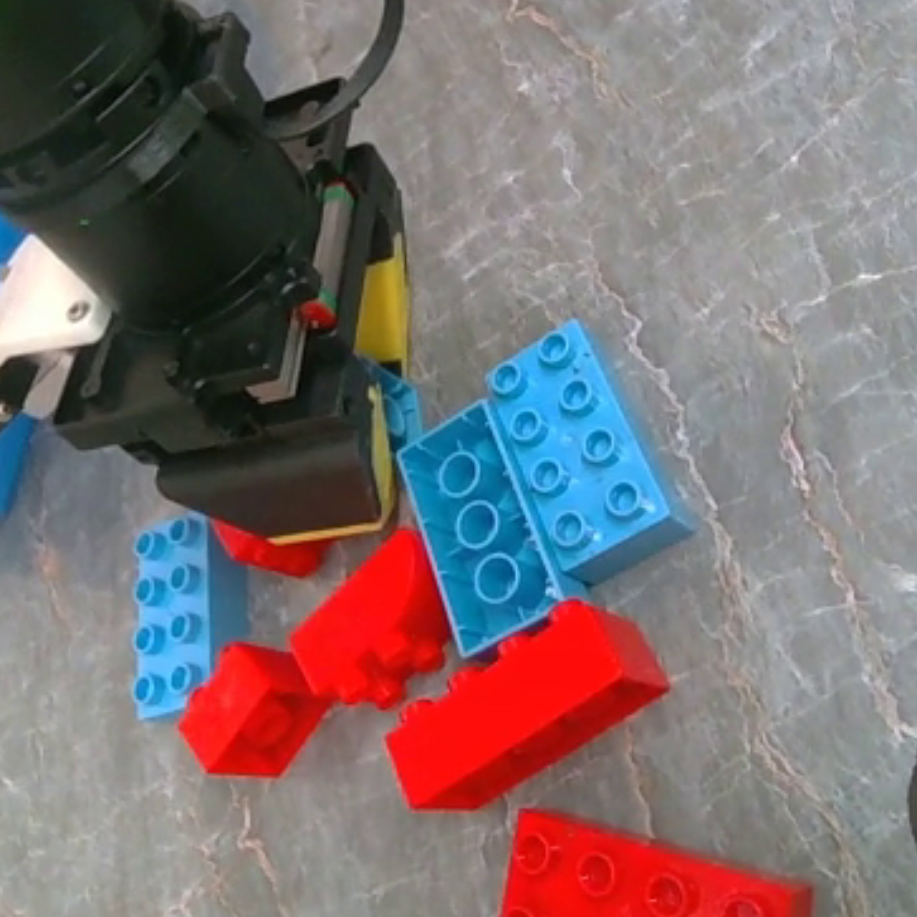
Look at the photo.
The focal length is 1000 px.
In a horizontally mirrored copy of this shot, the red lego at pixel <564, 683> sits on which side of the blue brick at pixel <193, 584>, left or right?
A. left
B. right

A. left

Measuring horizontal pixel position from the image's left edge, is the blue brick at pixel <193, 584> farther from that edge than the blue lego at pixel <602, 506>?
A. yes
B. no

B. no

When listing objects in order starting from the image's left edge, does the blue lego at pixel <602, 506> come after or before the gripper?
A. after
B. before

A. after

If rows were numbered upward starting from the bottom edge, which of the red lego at pixel <564, 683> or the blue lego at pixel <602, 506> would be in a lower-numbered row?
A. the red lego
B. the blue lego

A. the red lego

